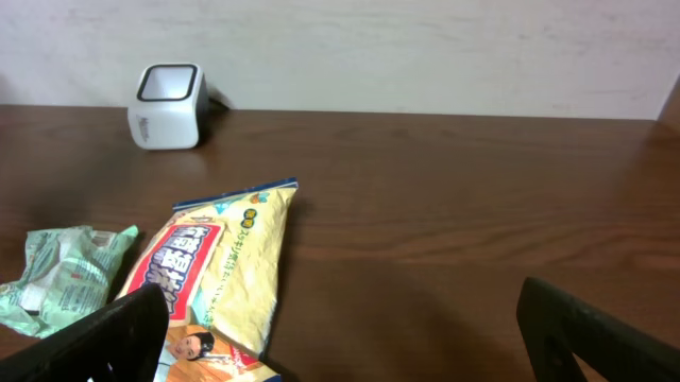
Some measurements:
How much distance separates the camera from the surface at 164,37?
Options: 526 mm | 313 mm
526 mm
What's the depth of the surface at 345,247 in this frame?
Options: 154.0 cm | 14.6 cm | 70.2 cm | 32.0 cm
32.0 cm
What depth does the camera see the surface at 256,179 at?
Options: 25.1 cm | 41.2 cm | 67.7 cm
41.2 cm
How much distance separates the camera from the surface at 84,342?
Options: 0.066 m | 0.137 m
0.066 m
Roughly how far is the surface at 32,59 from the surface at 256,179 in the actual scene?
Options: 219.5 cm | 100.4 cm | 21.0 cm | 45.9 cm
45.9 cm
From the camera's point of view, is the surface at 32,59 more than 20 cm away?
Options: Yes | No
Yes
